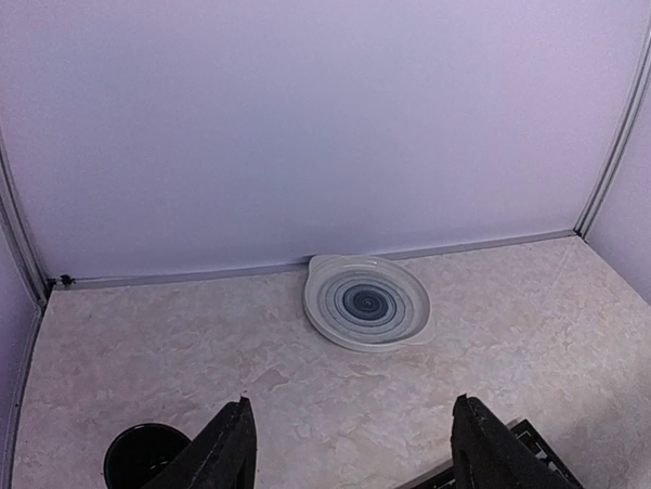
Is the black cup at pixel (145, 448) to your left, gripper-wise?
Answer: Yes.
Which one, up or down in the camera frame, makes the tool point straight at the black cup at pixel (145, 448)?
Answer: Down.
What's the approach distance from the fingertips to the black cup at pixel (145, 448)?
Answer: 10.1 centimeters.
